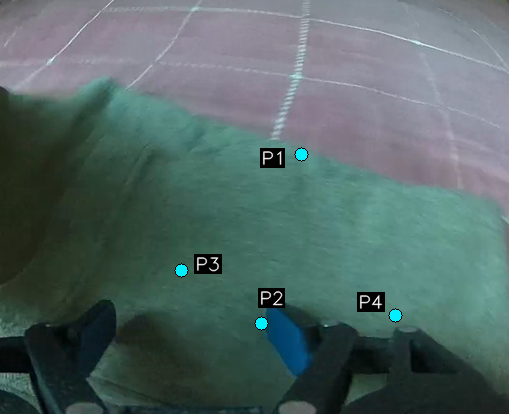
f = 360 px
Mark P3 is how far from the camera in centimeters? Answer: Looks like 17.7 centimeters.
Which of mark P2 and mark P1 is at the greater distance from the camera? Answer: The farther one is mark P1.
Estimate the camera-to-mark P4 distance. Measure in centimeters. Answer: It's roughly 16.5 centimeters from the lens.
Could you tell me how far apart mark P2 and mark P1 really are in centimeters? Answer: It comes to 11.4 centimeters.
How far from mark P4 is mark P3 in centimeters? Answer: Best guess: 11.0 centimeters.
